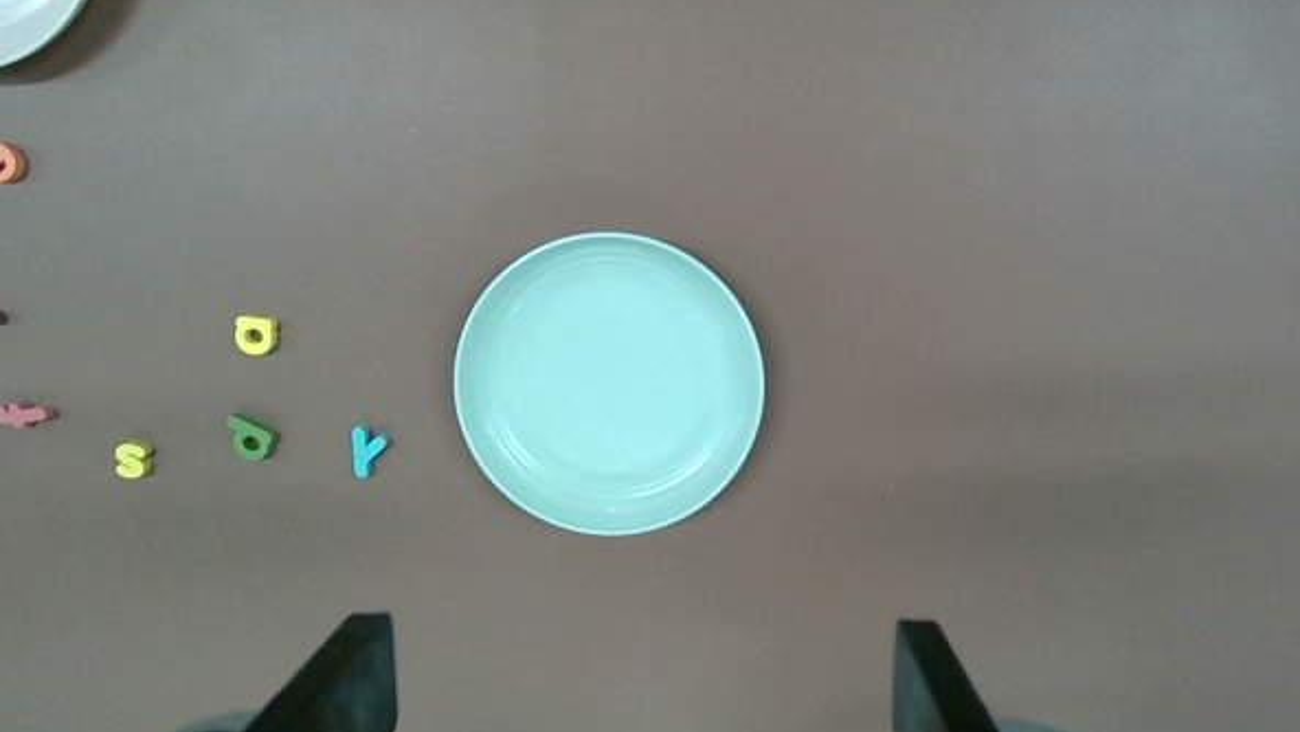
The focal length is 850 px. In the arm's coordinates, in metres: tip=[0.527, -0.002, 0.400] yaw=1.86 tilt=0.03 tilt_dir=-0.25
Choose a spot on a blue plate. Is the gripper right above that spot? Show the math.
Blue plate: at (607, 368)
Where the gripper would land: (694, 335)
Offset right in the picture ≈ -0.059 m
Offset up in the picture ≈ -0.022 m
Picture right, in the arm's axes = (cos(yaw), sin(yaw)) = (cos(1.86), sin(1.86)) = (-0.285, 0.958)
Picture up, in the arm's axes = (-sin(yaw), cos(yaw)) = (-0.958, -0.285)
Move = offset right × picture right + offset up × picture up = -0.059 × (-0.285, 0.958) + (-0.022) × (-0.958, -0.285) = (0.038, -0.050) m
New position = tip + move = (0.527, -0.002) + (0.038, -0.050) = (0.565, -0.052) m
Length of the move = √(0.038² + (-0.050)²) = 0.063 m
Lined up (within 0.02 m)? 0.063 ≥ 0.02, so no
